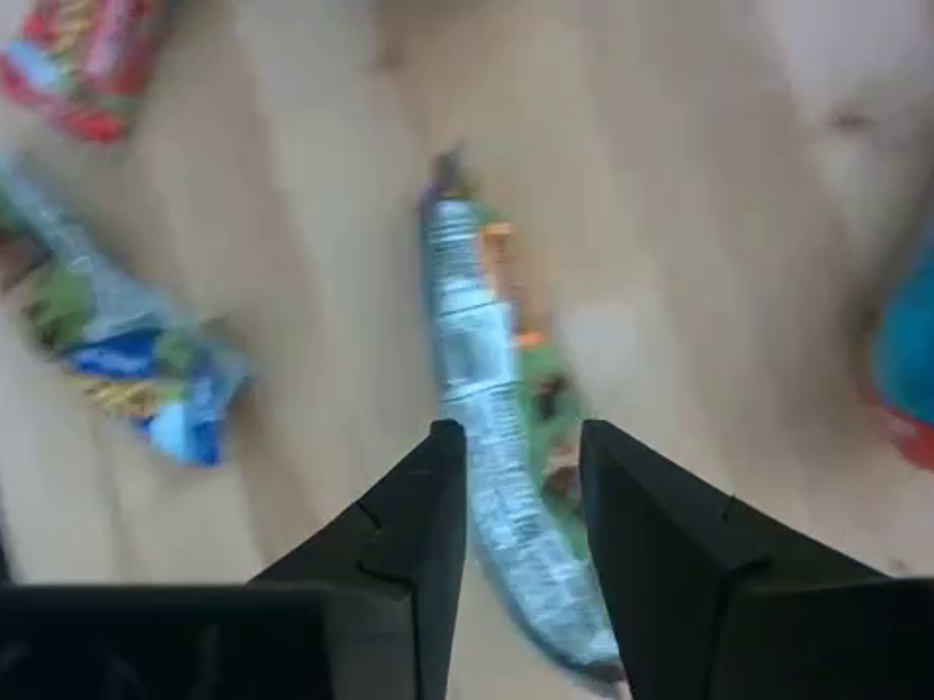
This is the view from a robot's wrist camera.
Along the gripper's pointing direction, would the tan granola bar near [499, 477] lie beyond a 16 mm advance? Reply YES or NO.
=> YES.
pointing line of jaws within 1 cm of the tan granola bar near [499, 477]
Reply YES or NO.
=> NO.
